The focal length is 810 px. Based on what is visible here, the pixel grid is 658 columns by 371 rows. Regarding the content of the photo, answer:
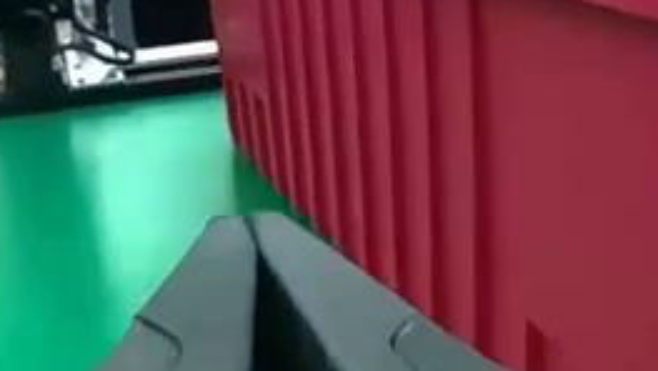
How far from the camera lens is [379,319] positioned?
0.254ft

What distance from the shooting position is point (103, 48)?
0.793m

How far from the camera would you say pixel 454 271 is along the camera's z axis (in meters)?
0.344

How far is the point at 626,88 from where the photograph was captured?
22.5cm

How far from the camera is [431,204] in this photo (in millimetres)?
343

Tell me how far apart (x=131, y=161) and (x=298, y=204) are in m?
0.179

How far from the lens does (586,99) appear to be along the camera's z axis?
0.791ft

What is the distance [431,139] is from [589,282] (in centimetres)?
8.8

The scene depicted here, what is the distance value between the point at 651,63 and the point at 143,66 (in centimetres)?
62.1

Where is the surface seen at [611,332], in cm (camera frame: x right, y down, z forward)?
(8.1, 4.2, 26.3)

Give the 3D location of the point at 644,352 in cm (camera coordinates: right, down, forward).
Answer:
(8.6, 4.6, 25.3)

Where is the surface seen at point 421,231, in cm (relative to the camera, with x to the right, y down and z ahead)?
(3.7, 1.9, 36.3)

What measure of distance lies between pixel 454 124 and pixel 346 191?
13.2 cm

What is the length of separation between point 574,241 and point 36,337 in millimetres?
272

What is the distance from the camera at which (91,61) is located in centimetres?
77.4

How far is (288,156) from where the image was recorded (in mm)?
499

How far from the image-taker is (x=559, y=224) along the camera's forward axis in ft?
0.885

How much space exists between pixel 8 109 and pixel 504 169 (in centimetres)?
55.4
